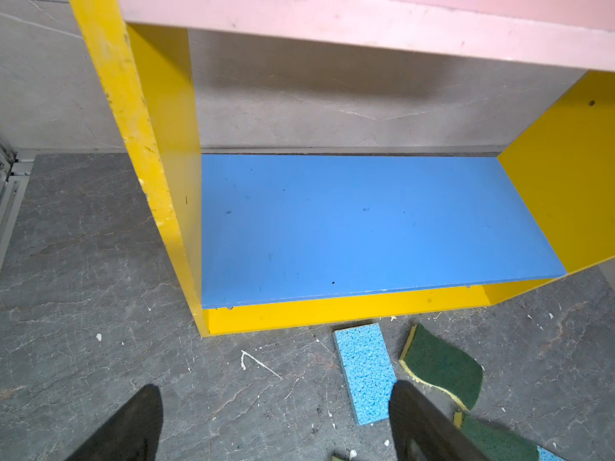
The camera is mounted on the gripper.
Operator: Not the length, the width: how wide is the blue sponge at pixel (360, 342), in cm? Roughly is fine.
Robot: 7 cm.
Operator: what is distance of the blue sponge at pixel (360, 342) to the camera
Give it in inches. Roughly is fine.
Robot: 17 in.
